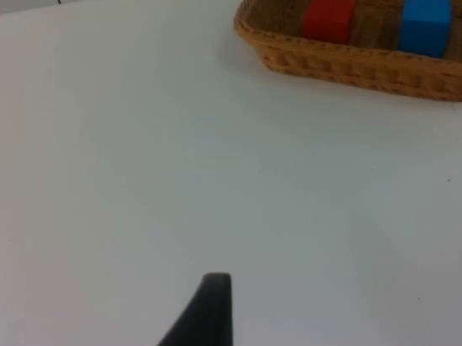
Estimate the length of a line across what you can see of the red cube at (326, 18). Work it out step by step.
Actual span: about 5.2 cm
Endpoints: (305, 15), (352, 22)
Span in the image = sqrt((352 - 305)^2 + (22 - 15)^2) = 48 px
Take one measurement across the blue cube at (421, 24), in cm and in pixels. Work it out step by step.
Actual span: about 4.9 cm
Endpoints: (402, 23), (450, 27)
Span in the image = sqrt((450 - 402)^2 + (27 - 23)^2) = 48 px
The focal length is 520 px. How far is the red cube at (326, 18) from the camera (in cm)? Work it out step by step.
Distance = focal length * actual span / span in the image = 520 * 5.2 / 48 = 56.3 cm
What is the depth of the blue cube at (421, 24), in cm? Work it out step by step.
Distance = focal length * actual span / span in the image = 520 * 4.9 / 48 = 53.1 cm
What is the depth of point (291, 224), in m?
0.471
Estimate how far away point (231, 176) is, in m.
0.510
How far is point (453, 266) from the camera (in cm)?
43.6
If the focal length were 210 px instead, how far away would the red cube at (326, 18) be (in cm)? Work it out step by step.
Distance = focal length * actual span / span in the image = 210 * 5.2 / 48 = 22.8 cm
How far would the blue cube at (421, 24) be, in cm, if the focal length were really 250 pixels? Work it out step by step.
Distance = focal length * actual span / span in the image = 250 * 4.9 / 48 = 25.5 cm
